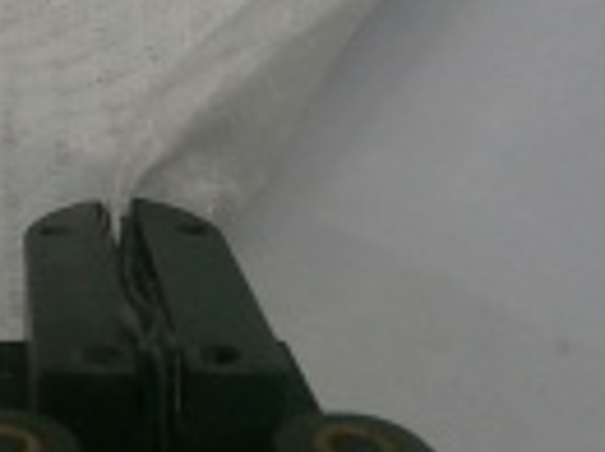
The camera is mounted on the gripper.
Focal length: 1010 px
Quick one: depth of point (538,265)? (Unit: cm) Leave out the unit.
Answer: 14.3
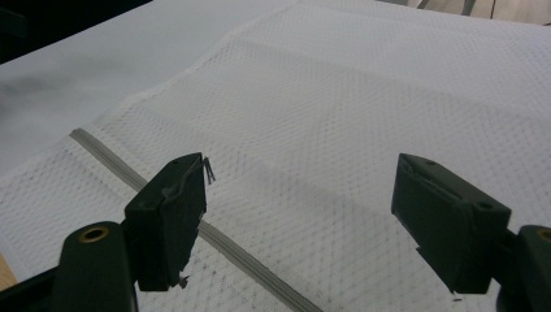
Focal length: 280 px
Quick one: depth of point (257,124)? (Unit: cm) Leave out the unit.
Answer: 26.6
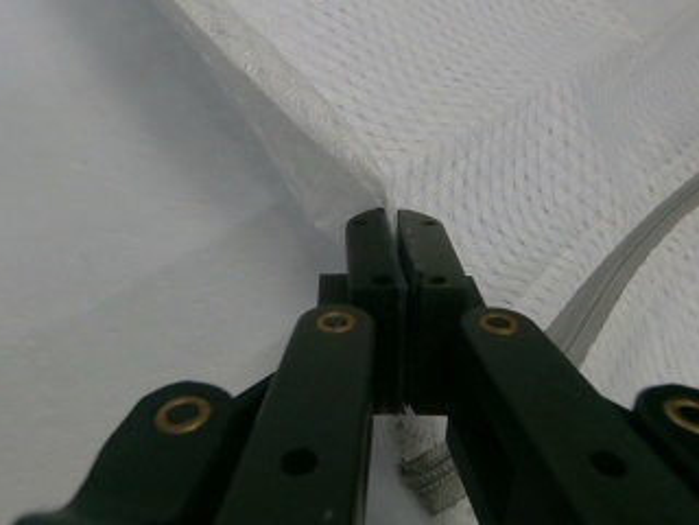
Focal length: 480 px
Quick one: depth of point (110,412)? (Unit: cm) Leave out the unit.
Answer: 10.4
